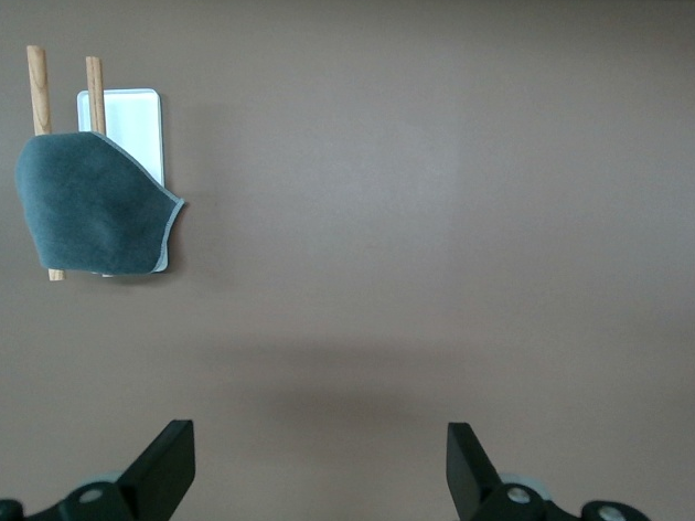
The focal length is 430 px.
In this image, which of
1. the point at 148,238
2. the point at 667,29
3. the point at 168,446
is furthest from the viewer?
the point at 667,29

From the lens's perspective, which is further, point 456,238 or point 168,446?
point 456,238

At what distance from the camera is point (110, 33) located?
1.830ft

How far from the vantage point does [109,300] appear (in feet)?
1.883

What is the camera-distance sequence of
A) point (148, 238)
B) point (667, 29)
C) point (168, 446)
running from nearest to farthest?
point (168, 446) → point (148, 238) → point (667, 29)

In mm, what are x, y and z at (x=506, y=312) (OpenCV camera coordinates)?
(212, 70, 566)

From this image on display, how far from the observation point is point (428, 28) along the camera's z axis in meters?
0.551

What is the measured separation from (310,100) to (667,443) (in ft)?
2.176

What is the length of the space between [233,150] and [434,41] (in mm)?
296

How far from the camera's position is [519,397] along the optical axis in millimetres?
570

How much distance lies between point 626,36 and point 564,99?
0.361 feet

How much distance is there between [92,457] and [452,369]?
509 millimetres

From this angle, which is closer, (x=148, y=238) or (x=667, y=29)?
(x=148, y=238)

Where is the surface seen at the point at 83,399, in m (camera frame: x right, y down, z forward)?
(-0.362, 0.190, 0.579)

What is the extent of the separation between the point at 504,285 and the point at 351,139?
0.279 m

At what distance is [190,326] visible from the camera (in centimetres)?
57.3

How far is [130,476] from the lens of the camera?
11.5cm

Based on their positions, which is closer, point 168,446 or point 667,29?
point 168,446

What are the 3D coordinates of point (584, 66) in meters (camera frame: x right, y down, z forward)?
(0.306, -0.251, 0.550)

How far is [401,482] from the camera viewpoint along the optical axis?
1.893 feet

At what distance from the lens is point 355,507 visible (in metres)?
0.579

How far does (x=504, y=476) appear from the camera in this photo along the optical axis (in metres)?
0.573

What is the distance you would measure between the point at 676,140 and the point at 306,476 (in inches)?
26.14
